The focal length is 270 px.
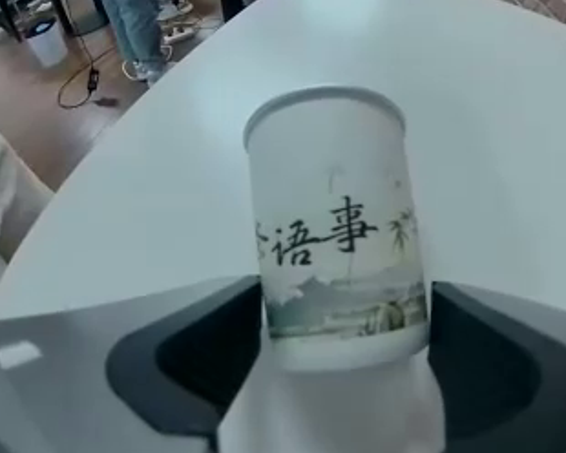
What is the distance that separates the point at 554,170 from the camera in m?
0.148

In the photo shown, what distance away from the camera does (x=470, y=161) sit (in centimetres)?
16.1

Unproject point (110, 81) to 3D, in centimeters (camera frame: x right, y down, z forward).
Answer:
(-114.0, -82.4, 151.2)

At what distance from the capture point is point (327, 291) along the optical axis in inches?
3.57

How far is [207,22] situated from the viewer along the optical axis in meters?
1.759

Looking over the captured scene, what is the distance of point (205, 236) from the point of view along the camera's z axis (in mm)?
158

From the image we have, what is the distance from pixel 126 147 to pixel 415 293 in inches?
7.97

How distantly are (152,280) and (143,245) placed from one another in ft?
0.069

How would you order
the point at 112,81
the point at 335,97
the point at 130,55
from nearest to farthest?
1. the point at 335,97
2. the point at 130,55
3. the point at 112,81

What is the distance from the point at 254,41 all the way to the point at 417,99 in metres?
0.174

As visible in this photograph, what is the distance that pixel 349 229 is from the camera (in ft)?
0.296

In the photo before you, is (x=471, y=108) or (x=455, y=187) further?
(x=471, y=108)

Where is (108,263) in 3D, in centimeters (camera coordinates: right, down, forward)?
(-9.8, 2.5, 15.6)

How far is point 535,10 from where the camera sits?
0.442 metres

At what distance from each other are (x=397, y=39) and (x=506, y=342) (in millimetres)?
295

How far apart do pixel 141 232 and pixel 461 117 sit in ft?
0.791

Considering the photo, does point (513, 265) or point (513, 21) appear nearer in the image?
point (513, 265)

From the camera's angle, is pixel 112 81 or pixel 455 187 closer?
pixel 455 187

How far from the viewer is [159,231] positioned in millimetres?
162

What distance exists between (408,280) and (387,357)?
0.088ft

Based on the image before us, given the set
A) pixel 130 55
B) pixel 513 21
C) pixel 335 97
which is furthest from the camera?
pixel 130 55

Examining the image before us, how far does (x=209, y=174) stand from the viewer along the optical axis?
0.175 m

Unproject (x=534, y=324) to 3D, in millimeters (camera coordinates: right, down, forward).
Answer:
(66, 32, 58)
